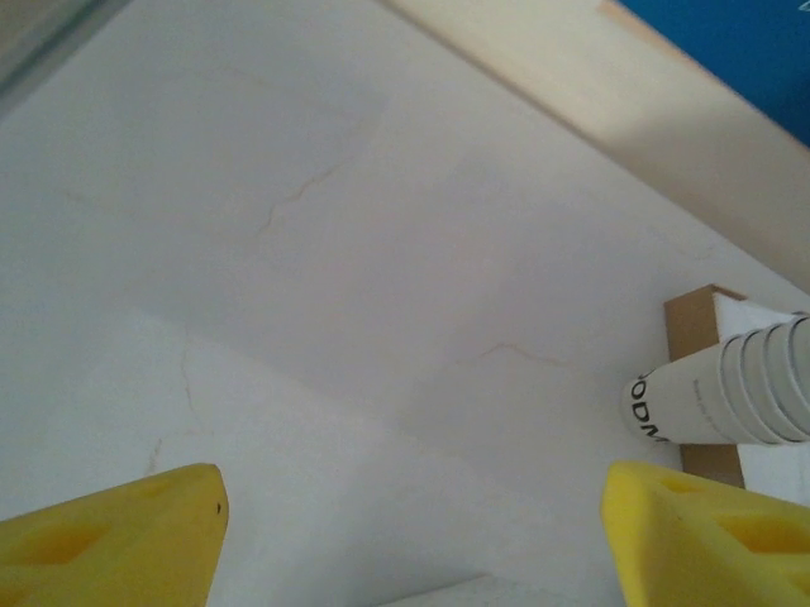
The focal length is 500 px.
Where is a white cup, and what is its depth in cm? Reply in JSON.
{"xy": [676, 404], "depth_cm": 40.5}
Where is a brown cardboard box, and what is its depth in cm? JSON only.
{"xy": [690, 312], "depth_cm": 50.0}
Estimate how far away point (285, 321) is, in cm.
36.2
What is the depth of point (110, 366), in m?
0.31
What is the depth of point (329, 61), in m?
0.46
